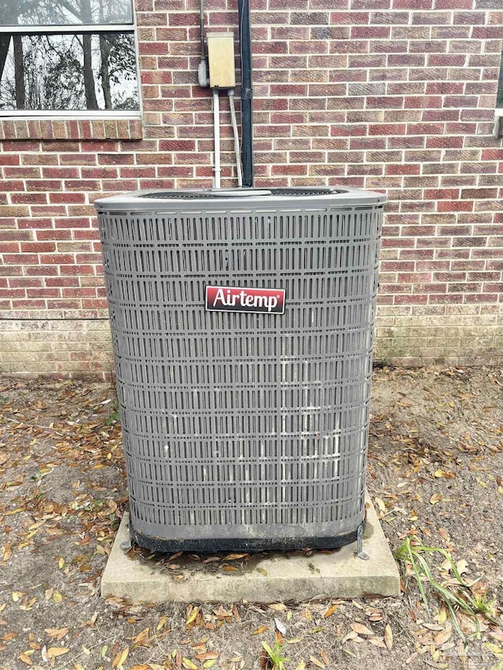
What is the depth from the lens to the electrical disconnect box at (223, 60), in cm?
349.6
